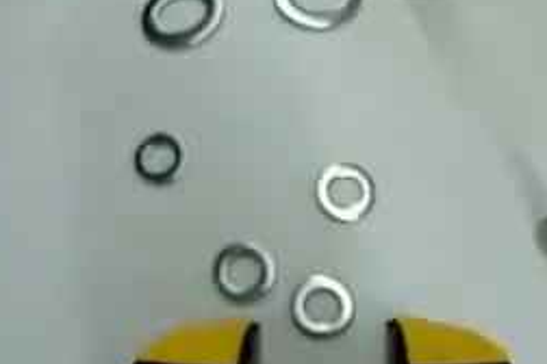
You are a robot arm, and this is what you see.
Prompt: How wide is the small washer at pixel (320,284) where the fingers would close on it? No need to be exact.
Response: roughly 2 cm

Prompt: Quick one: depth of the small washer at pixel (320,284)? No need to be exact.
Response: I'd say 13 cm.

